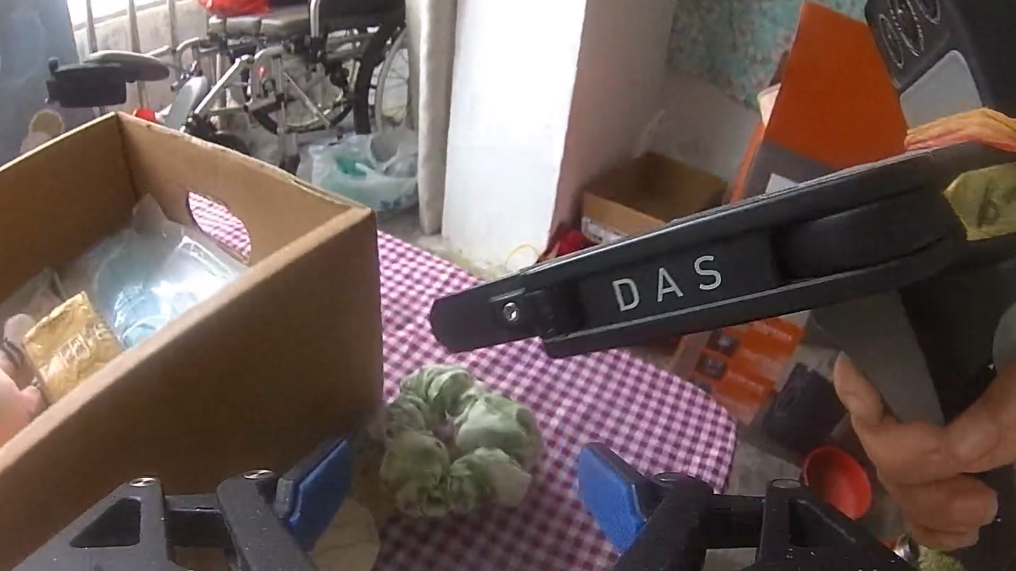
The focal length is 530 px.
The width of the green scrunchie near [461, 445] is 6.9 centimetres.
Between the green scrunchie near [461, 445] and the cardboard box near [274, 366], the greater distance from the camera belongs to the green scrunchie.
